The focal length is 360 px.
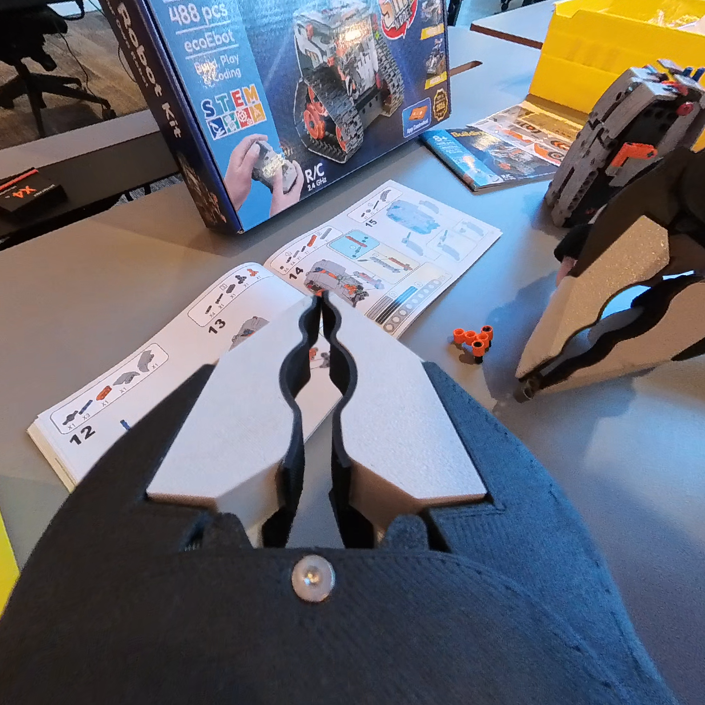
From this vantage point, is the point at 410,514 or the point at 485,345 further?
the point at 485,345

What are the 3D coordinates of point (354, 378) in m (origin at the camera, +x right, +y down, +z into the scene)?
(0.000, 0.006, 0.093)

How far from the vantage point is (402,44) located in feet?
1.070

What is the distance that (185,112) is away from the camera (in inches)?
8.49

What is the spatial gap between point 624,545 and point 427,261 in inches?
8.47

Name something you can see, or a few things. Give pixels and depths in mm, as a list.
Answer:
- open instruction booklet [382,253]: 300 mm
- yellow bin [636,41]: 427 mm
- grey robot build [622,142]: 285 mm
- blue toy box [290,64]: 253 mm

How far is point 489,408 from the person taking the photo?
23.5 cm

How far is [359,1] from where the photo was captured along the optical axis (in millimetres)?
279

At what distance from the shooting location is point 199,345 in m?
0.229

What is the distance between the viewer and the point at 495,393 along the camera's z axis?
241 millimetres

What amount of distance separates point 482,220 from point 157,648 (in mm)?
375

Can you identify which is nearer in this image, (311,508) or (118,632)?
(118,632)

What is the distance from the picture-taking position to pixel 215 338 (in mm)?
231

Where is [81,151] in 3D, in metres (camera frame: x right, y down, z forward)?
(-0.300, -0.223, 0.357)

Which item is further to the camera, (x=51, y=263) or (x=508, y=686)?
(x=51, y=263)

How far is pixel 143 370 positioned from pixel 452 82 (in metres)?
0.620

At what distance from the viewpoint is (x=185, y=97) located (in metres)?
0.212

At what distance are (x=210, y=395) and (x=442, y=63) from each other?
1.508 ft
